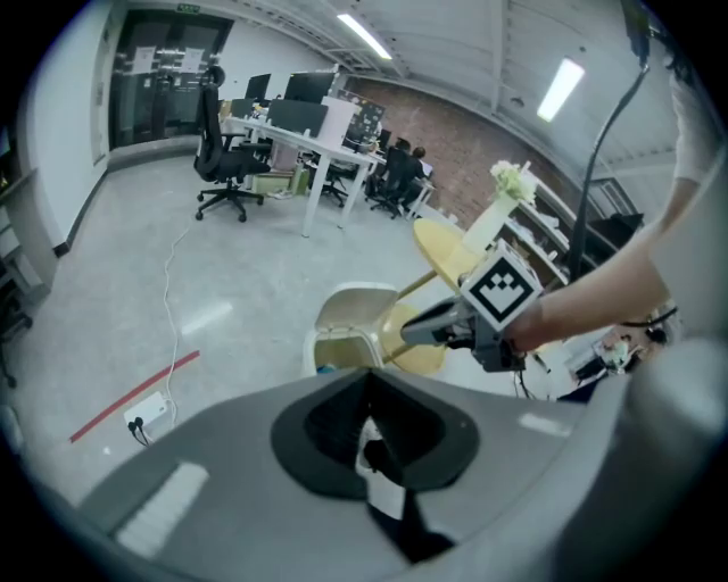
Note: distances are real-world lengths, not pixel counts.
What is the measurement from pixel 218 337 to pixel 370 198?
9.935 feet

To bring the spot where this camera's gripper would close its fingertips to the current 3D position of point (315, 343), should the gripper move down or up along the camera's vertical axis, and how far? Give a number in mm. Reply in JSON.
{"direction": "down", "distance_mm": 123}

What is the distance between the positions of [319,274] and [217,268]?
67.1 cm

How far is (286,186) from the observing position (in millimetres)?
1833

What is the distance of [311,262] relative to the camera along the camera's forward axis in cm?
125.8

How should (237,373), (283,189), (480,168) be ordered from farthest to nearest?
(480,168)
(283,189)
(237,373)

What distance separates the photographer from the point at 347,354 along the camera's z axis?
65.8 cm

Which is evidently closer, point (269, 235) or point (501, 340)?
point (501, 340)

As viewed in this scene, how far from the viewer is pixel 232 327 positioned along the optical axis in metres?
0.708

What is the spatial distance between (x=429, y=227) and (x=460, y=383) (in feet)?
3.526

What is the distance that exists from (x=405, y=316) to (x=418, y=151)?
9.610 ft

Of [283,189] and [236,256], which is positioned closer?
[236,256]

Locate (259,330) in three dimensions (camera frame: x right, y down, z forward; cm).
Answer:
(-52.7, 23.3, 76.7)

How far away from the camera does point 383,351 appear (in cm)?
66.8

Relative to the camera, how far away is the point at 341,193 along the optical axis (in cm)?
240.1

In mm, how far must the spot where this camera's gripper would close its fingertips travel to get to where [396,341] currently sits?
640

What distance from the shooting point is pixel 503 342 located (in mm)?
182

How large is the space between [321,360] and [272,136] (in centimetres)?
188.8

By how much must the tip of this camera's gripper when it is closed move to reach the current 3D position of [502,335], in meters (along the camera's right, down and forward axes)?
(0.153, 0.008, 0.057)

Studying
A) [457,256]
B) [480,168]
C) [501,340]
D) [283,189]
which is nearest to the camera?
[501,340]

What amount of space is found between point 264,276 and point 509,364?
117.0 cm

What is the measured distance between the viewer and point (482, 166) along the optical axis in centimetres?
257.5

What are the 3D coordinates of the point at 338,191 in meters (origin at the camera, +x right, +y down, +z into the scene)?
(-0.398, -1.369, 2.352)

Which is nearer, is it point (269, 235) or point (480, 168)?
point (269, 235)

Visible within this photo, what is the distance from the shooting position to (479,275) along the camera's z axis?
166mm

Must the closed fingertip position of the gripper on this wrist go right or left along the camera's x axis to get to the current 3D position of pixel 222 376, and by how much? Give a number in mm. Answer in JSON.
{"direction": "left", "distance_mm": 614}

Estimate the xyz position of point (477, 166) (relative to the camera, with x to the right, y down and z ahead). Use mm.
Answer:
(2191, -2307, 2633)
